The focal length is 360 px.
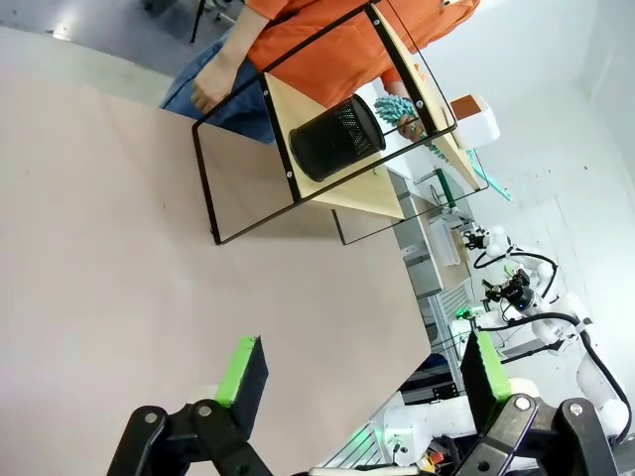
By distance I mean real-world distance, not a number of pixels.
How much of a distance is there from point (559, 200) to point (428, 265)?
1.718m

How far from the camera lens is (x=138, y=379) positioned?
348 mm

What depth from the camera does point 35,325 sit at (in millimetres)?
264

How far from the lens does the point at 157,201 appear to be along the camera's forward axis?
0.473 metres

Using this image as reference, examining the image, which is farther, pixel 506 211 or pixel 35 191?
pixel 506 211

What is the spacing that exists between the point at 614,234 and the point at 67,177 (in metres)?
3.419

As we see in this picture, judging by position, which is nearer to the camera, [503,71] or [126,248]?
[126,248]

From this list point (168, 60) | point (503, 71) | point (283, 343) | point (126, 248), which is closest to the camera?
point (126, 248)

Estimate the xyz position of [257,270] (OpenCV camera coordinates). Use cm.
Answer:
(-11.8, 2.4, 62.0)

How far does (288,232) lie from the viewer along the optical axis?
0.764m

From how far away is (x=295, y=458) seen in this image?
1.651ft

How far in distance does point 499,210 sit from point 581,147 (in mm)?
1032

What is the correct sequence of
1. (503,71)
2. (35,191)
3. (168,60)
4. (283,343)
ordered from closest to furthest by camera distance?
1. (35,191)
2. (283,343)
3. (168,60)
4. (503,71)

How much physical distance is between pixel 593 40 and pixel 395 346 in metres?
3.302

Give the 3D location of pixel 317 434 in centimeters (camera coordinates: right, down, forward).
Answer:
(-1.2, 31.2, 57.4)

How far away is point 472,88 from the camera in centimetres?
255.0

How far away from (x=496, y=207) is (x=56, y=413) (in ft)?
10.488

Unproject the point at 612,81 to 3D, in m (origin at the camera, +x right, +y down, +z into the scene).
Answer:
(2.526, -1.533, 2.128)

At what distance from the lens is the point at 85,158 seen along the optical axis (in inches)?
15.02

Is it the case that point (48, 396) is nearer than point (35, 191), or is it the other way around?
point (48, 396)

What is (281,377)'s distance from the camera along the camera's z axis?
0.560 m

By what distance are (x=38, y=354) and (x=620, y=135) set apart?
3.762 m

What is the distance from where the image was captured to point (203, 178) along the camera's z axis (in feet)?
1.886
